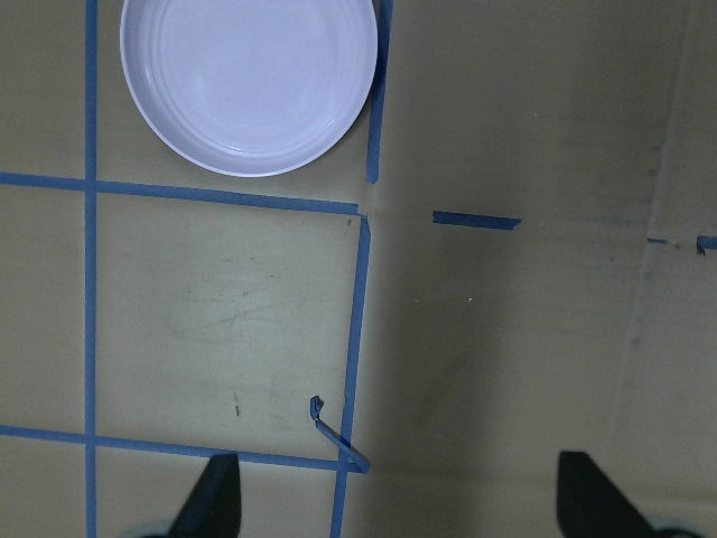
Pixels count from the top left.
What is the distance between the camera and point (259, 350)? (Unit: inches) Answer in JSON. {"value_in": 18.5}
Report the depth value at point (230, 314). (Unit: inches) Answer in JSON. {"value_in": 18.3}
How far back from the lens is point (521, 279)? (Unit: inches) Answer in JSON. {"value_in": 17.7}
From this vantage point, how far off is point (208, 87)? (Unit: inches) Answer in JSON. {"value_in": 16.6}
